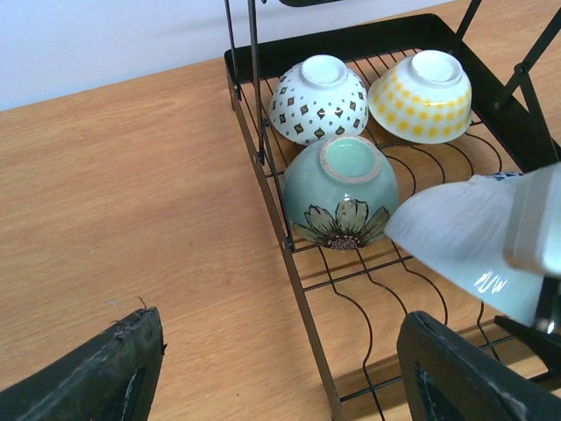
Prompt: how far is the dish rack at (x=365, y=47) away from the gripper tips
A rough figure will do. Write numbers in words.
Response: four hundred forty-eight millimetres

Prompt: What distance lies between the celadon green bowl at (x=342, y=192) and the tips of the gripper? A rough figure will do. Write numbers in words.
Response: two hundred nine millimetres

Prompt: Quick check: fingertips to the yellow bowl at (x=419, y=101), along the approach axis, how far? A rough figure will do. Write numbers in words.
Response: three hundred six millimetres

